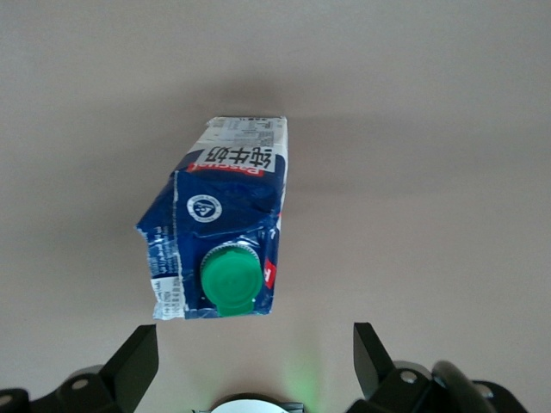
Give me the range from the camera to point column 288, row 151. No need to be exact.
About 35 centimetres.

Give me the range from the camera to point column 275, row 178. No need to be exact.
About 20 centimetres.

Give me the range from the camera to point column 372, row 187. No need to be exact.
About 36 centimetres.

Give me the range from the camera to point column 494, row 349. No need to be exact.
About 48 centimetres.

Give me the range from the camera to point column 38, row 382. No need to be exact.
About 53 centimetres.

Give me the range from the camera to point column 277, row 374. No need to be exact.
About 51 centimetres.

